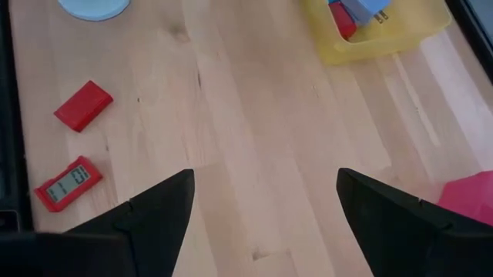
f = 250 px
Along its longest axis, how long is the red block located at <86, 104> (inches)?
2.4in.
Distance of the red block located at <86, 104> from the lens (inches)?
12.5in.
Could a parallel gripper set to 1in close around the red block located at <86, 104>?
No.
